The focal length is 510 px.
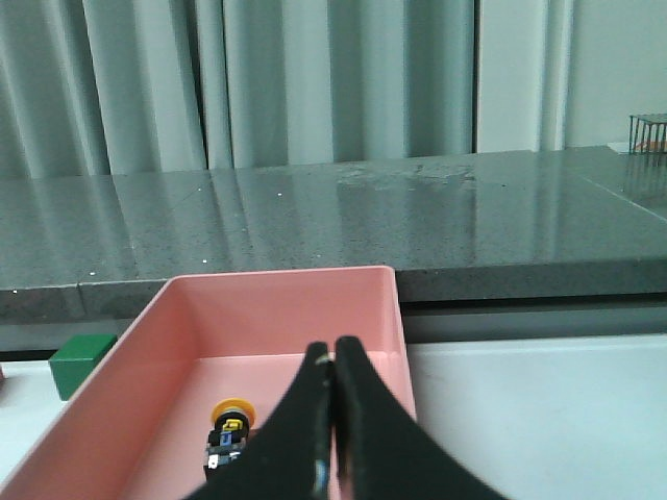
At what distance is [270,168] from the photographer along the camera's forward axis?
3.761 ft

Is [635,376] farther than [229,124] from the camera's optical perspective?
No

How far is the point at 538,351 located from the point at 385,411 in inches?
20.87

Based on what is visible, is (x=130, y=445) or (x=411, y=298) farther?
(x=411, y=298)

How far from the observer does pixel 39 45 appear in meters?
1.139

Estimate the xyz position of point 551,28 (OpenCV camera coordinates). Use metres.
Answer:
(0.449, -0.424, 1.048)

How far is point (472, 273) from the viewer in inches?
21.54

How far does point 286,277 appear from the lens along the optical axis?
0.542 m

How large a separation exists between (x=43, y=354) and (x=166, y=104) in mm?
685

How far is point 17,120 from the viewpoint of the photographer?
1.174 meters

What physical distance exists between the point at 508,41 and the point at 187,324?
88.2 centimetres

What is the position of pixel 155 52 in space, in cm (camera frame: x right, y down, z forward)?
(-37.3, -39.7, 110.8)

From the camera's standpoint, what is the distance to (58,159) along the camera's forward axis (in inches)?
48.18

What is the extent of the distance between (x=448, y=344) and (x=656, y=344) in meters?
0.217

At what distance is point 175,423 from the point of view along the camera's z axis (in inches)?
18.84

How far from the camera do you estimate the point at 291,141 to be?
118.1 cm

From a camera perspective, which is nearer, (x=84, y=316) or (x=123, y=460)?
(x=123, y=460)

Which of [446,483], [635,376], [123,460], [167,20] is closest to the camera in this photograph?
[446,483]

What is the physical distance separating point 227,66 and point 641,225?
33.17 inches

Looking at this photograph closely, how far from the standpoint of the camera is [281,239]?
2.230 ft

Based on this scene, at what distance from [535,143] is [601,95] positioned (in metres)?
0.165

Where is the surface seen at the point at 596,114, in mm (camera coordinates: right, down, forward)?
(573, -266, 1113)

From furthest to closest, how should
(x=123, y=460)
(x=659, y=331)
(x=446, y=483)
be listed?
(x=659, y=331) → (x=123, y=460) → (x=446, y=483)
